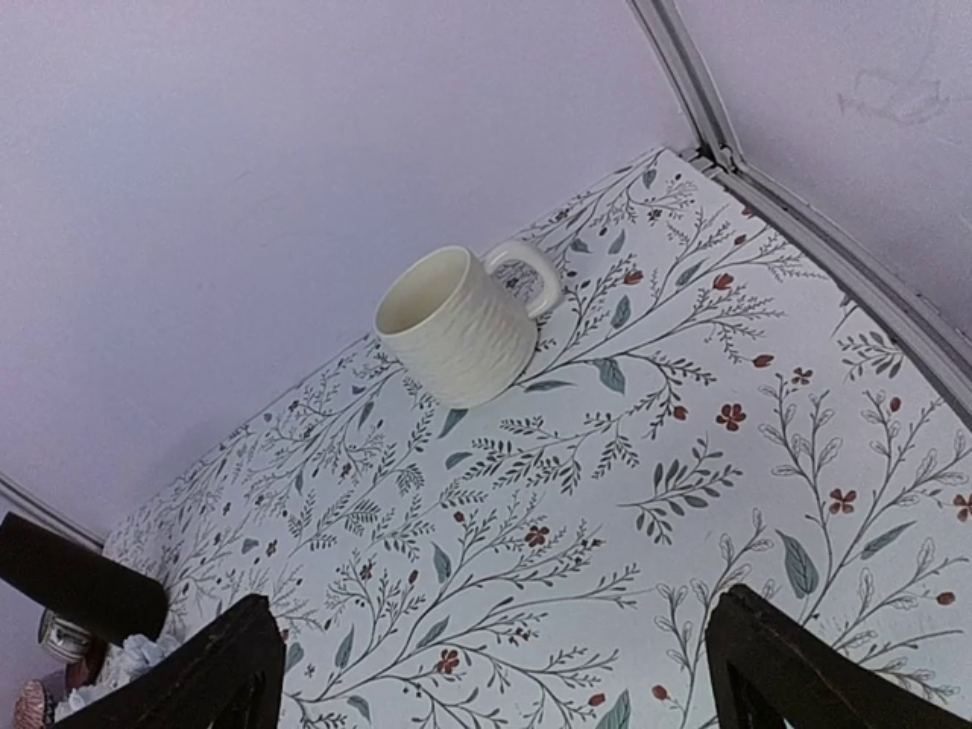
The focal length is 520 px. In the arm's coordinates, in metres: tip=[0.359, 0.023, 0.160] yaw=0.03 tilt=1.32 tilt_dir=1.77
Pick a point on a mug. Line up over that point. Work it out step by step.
Mug: at (457, 330)
Spot straight below the gripper: (692, 696)
Error right in the picture ≈ -0.080 m
Error up in the picture ≈ 0.232 m
Picture right, in the arm's axes = (cos(yaw), sin(yaw)) = (cos(0.03), sin(0.03)) = (1.000, 0.030)
Picture up, in the arm's axes = (-sin(yaw), cos(yaw)) = (-0.030, 1.000)
Move = error right × picture right + error up × picture up = -0.080 × (1.000, 0.030) + 0.232 × (-0.030, 1.000) = (-0.087, 0.230) m
Goal = tip + move = (0.359, 0.023) + (-0.087, 0.230) = (0.272, 0.253) m
Distance to move = √((-0.087)² + 0.230²) = 0.246 m
Lined up already (within 0.02 m)? 0.246 ≥ 0.02, so no
